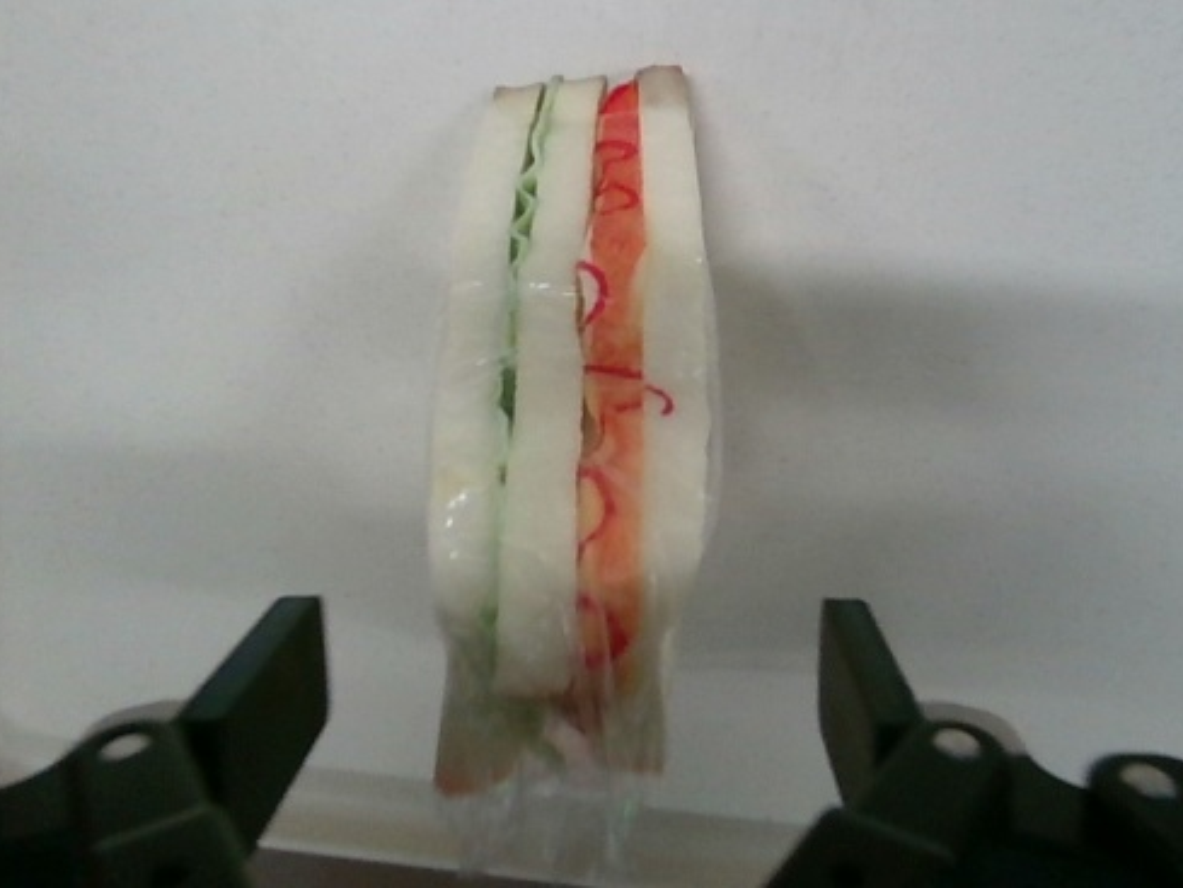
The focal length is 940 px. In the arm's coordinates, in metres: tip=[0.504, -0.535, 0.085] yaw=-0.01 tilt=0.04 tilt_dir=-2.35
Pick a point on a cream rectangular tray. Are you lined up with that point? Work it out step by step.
Cream rectangular tray: pixel (1029, 211)
Going straight down, the gripper lands at: (580, 620)
Gap right in the picture ≈ 0.103 m
Gap up in the picture ≈ 0.064 m
Picture right, in the arm's axes = (cos(yaw), sin(yaw)) = (cos(-0.01), sin(-0.01)) = (1.000, -0.010)
Picture up, in the arm's axes = (-sin(yaw), cos(yaw)) = (0.010, 1.000)
Move = gap right · picture right + gap up · picture up = 0.103 · (1.000, -0.010) + 0.064 · (0.010, 1.000) = (0.104, 0.063) m
Goal = tip + move = (0.504, -0.535) + (0.104, 0.063) = (0.608, -0.472) m
Length of the move = √(0.104² + 0.063²) = 0.122 m
Lined up (within 0.02 m)? 0.122 ≥ 0.02, so no
